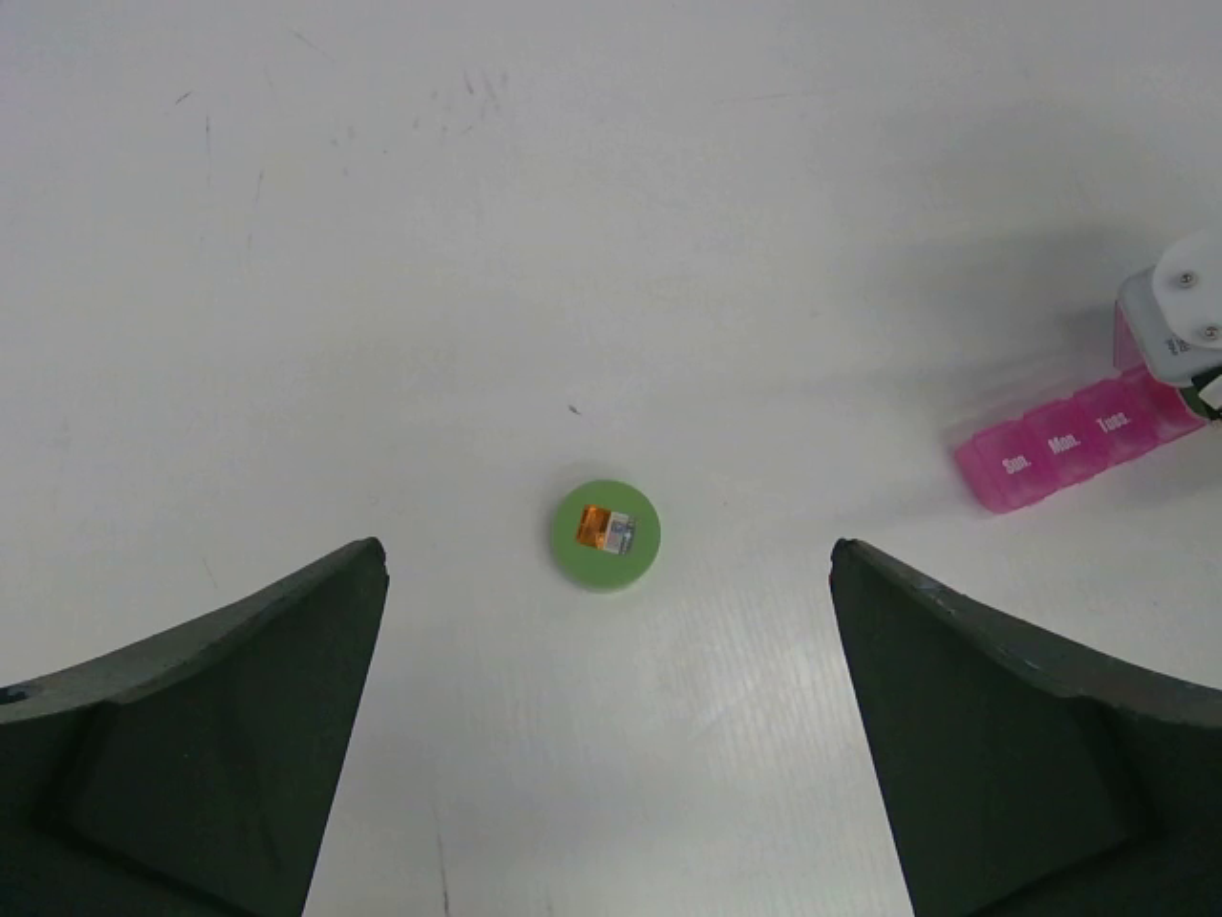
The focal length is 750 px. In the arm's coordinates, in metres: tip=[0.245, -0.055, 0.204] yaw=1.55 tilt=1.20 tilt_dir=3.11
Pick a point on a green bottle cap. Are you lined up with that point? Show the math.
Green bottle cap: pixel (604, 526)
Spot straight below the gripper: (599, 641)
Gap right in the picture ≈ 0.002 m
Gap up in the picture ≈ 0.049 m
Picture right, in the arm's axes = (cos(yaw), sin(yaw)) = (cos(1.55), sin(1.55)) = (0.021, 1.000)
Picture up, in the arm's axes = (-sin(yaw), cos(yaw)) = (-1.000, 0.021)
Move = gap right × picture right + gap up × picture up = 0.002 × (0.021, 1.000) + 0.049 × (-1.000, 0.021) = (-0.049, 0.003) m
Goal = tip + move = (0.245, -0.055) + (-0.049, 0.003) = (0.196, -0.052) m
Distance to move = √((-0.049)² + 0.003²) = 0.049 m
Lined up (within 0.02 m)? 0.049 ≥ 0.02, so no
